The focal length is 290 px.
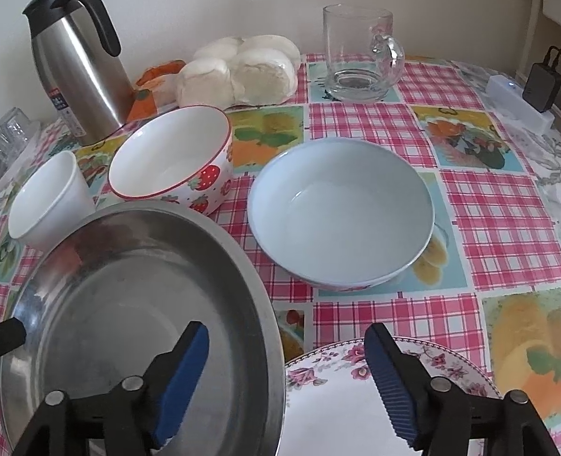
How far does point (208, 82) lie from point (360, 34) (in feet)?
0.584

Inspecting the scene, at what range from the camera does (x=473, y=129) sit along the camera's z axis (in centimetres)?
27.4

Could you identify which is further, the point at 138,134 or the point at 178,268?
the point at 138,134

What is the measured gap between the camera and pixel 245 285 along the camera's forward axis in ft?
0.443

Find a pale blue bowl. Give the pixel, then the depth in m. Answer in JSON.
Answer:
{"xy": [344, 210], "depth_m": 0.197}

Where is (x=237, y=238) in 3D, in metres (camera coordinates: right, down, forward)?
(-0.034, 0.008, 0.230)

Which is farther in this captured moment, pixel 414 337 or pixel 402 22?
pixel 402 22

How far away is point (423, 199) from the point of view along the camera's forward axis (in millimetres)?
166

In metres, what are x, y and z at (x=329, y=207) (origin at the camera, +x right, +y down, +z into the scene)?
(0.034, -0.015, 0.200)

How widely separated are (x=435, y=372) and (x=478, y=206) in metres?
0.155

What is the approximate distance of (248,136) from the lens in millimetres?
301

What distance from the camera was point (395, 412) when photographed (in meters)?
0.072

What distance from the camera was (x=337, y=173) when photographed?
20.4cm

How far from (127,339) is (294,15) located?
20.47 inches

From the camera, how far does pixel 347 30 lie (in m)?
0.251

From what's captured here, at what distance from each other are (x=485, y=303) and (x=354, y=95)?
0.269 m

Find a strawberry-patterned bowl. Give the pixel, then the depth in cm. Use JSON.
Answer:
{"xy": [170, 158], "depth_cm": 27.0}

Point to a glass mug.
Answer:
[361, 54]

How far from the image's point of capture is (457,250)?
19.6 cm

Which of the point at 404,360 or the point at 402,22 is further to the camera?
the point at 402,22
